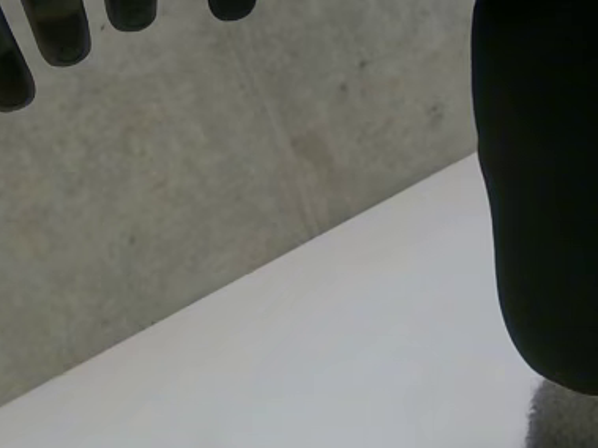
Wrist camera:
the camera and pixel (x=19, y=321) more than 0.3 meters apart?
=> yes
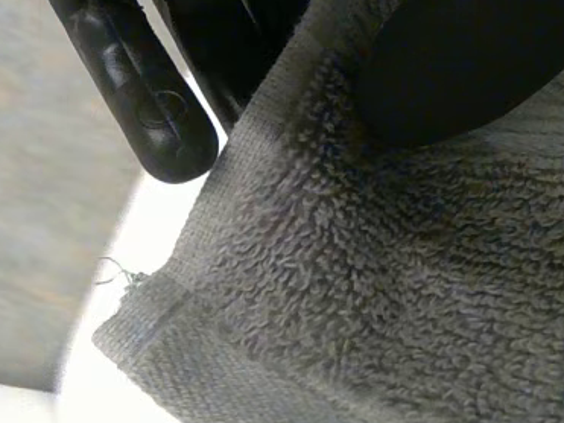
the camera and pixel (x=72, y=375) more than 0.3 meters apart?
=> yes
